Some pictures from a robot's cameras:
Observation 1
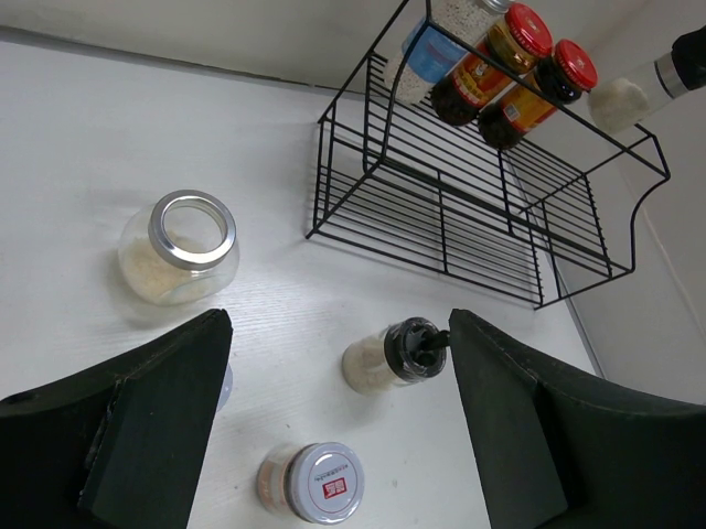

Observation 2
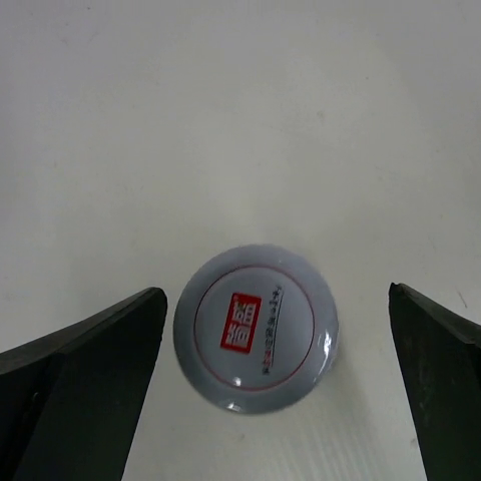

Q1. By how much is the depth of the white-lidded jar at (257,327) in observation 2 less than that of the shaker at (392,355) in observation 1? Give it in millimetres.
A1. 281 mm

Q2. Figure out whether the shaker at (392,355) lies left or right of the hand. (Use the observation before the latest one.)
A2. Right

